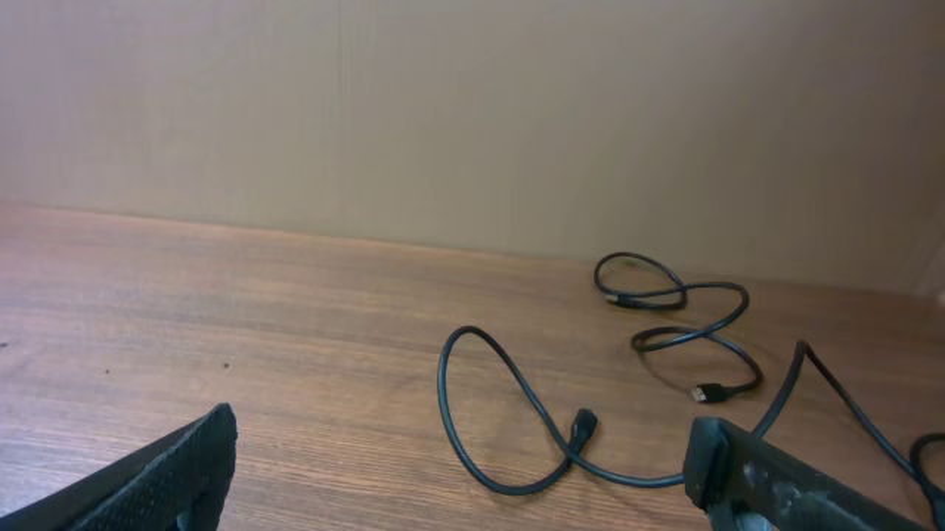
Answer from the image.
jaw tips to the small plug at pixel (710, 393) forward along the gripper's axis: 24.2 cm
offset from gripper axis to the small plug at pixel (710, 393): right 19.8 cm, then down 18.8 cm
